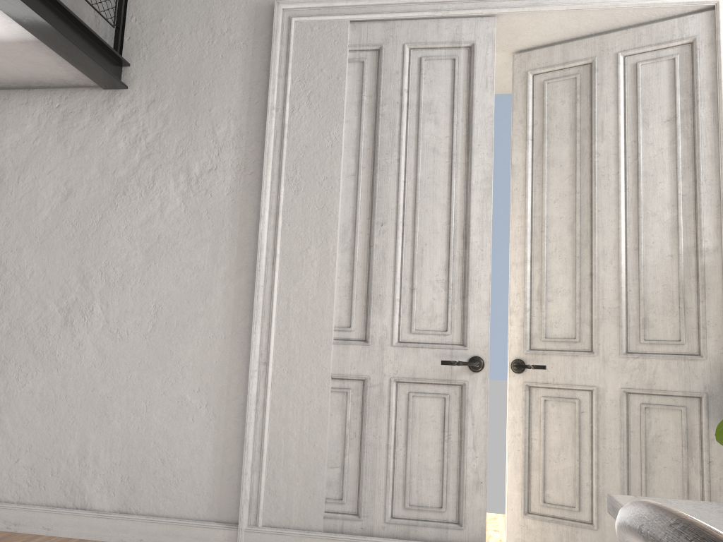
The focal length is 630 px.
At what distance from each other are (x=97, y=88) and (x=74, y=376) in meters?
1.64

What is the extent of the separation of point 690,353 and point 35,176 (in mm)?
3616

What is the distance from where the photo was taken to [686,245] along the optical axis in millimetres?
3070

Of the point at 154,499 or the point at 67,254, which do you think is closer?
the point at 154,499

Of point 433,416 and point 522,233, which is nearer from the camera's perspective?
point 433,416

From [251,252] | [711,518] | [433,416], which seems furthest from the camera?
[251,252]

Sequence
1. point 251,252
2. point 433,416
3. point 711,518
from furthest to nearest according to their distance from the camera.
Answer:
point 251,252 > point 433,416 > point 711,518

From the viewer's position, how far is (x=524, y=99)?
3.60 meters

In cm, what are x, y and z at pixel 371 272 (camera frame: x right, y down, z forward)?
(5, -2, 323)

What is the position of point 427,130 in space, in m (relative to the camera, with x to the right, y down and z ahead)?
(0.35, -0.77, 3.31)

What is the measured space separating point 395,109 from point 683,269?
1658 mm

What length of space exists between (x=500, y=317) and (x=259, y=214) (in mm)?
41374

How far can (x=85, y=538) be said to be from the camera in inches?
127

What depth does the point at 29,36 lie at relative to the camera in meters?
3.04

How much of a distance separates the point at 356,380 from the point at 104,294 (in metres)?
1.46

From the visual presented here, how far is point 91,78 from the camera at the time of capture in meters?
3.45

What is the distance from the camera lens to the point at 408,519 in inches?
120

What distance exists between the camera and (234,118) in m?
3.44

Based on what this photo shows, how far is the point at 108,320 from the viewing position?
11.1ft

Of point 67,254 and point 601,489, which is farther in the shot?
point 67,254

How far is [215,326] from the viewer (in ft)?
10.8

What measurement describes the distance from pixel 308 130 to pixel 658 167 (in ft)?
5.96

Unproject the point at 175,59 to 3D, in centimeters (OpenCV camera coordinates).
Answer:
(-105, -123, 355)
